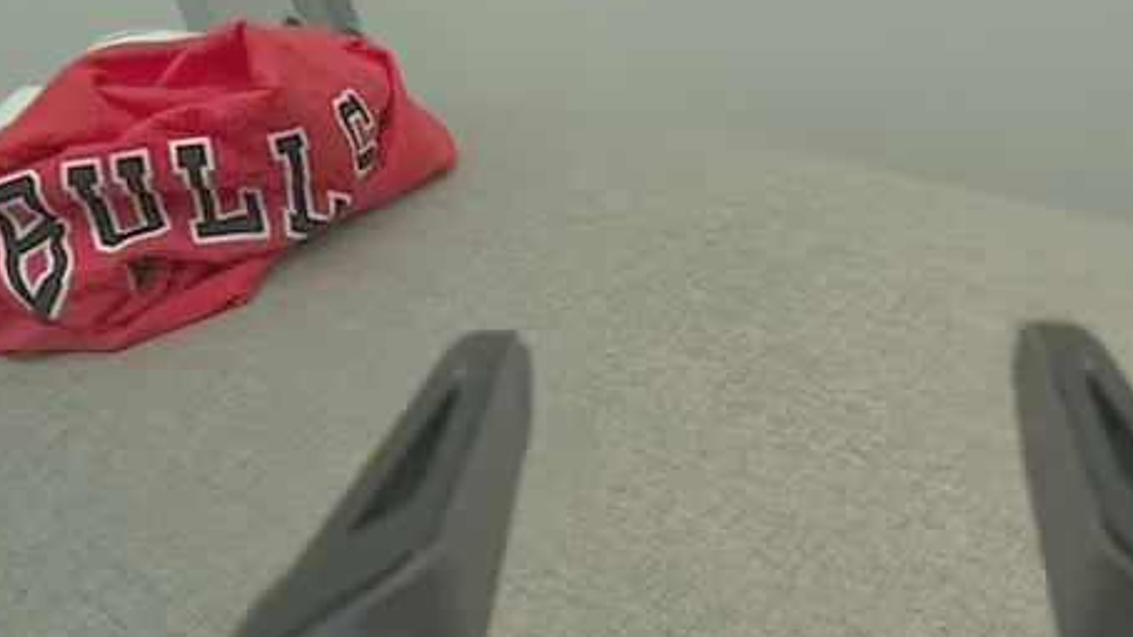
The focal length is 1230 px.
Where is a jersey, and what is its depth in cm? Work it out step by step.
Location: (168, 186)
Edges: (72, 62), (227, 307)
Size in pixels = √((227 - 72)² + (307 - 62)²) = 290 px
Real size ≈ 9.5 cm
Depth = focal length × real size / size in pixels = 1230 × 9.5 / 290 = 40.3 cm
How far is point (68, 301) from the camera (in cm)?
39.2
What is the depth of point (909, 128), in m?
0.736
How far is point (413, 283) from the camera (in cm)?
41.1
